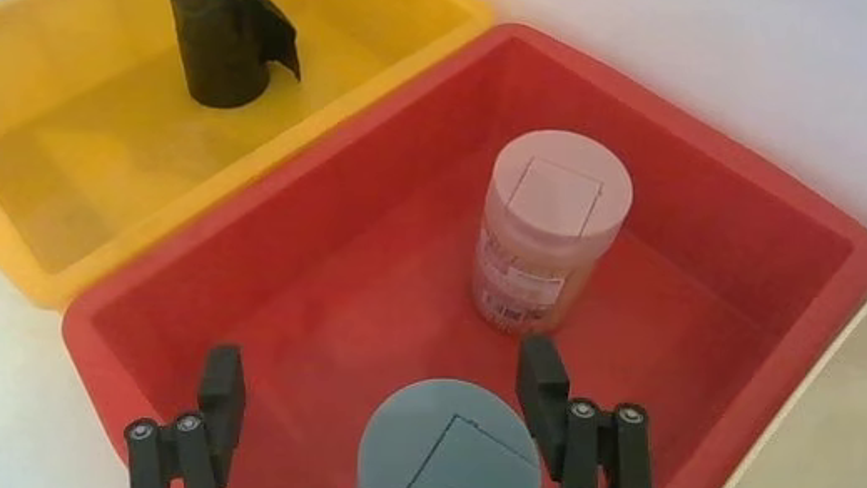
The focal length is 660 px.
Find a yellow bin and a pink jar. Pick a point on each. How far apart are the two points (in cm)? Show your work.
Yellow bin: at (32, 132), depth: about 35.7 cm
Pink jar: at (552, 224), depth: about 22.5 cm
Gap in the image plane: about 24.8 cm
Depth gap = 35.7 - 22.5 = 13.2 cm
Total distance = sqrt(gap in the image plane^2 + depth gap^2) = sqrt(24.8^2 + 13.2^2) = 28.1 cm
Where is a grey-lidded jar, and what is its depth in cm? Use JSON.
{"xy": [453, 447], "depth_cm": 17.7}
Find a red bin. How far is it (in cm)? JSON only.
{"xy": [319, 266], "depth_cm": 30.4}
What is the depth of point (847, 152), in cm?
25.3
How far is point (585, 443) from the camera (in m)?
0.141
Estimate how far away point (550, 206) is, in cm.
22.9
